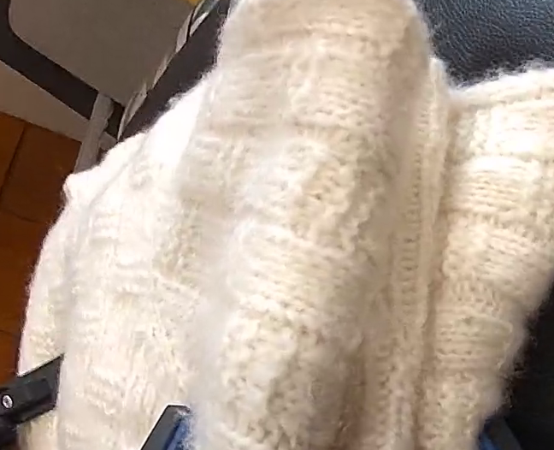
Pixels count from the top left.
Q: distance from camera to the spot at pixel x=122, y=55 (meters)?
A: 1.104 m
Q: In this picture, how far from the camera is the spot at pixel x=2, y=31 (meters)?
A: 1.176 m
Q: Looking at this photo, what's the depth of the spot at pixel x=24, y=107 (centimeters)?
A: 159.7 cm
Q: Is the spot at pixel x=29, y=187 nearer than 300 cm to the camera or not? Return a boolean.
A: true
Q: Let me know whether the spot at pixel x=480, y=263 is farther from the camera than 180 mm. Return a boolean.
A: false
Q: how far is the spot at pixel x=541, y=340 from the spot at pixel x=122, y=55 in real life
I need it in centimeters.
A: 115.4 cm
